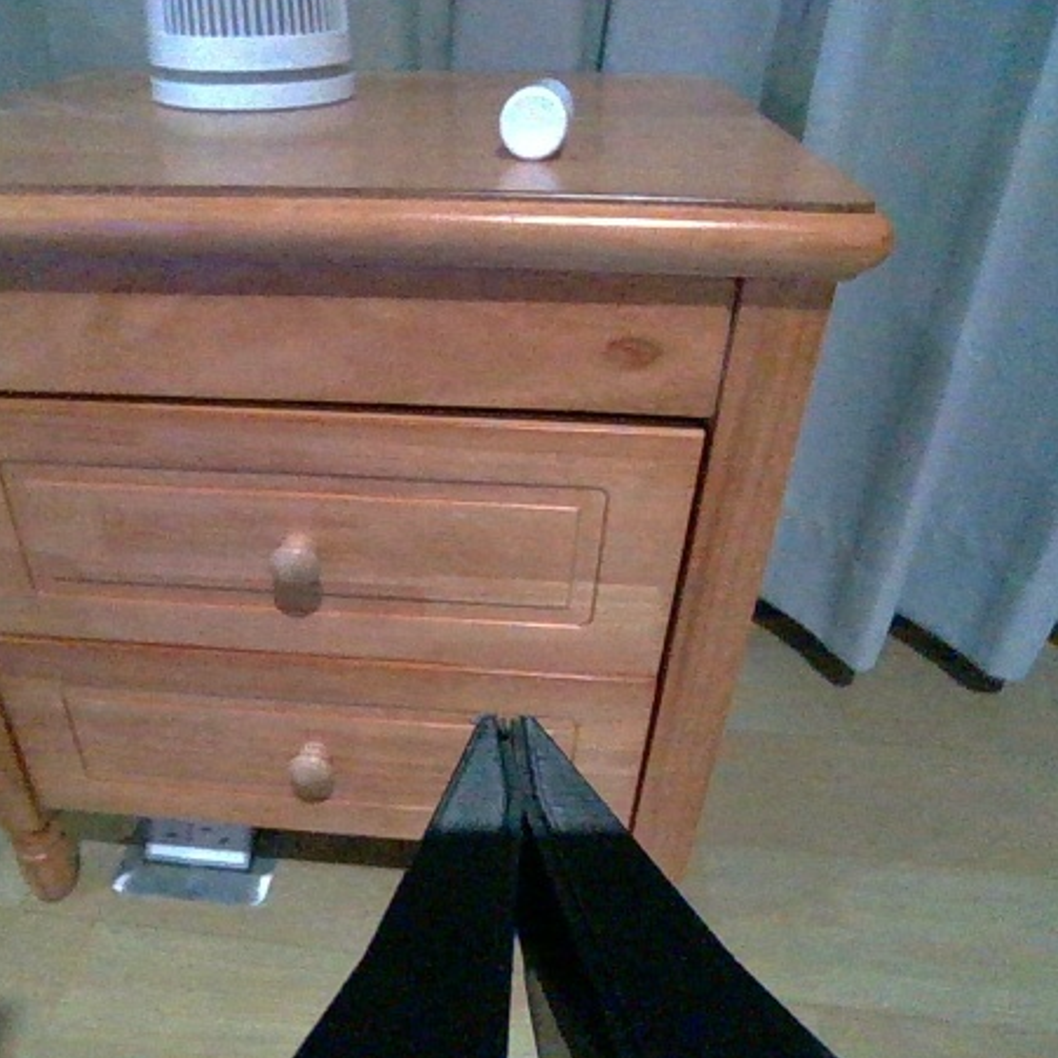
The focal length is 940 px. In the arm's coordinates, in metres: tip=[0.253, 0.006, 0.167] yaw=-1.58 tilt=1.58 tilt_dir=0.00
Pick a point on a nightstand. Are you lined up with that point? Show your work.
Nightstand: pixel (683, 355)
Spot straight below the gripper: below the image
Offset right in the image ≈ 0.095 m
Offset up in the image ≈ 0.301 m
Image right, in the arm's axes = (cos(yaw), sin(yaw)) = (cos(-1.58), sin(-1.58)) = (-0.009, -1.000)
Image up, in the arm's axes = (-sin(yaw), cos(yaw)) = (1.000, -0.009)
Move = offset right * image right + offset up * image up = 0.095 * (-0.009, -1.000) + 0.301 * (1.000, -0.009) = (0.300, -0.098) m
New position = tip + move = (0.253, 0.006) + (0.300, -0.098) = (0.553, -0.092) m
Distance to move = sqrt(0.300^2 + (-0.098)^2) = 0.316 m
Lined up (within 0.02 m)? 0.316 >= 0.02, so no
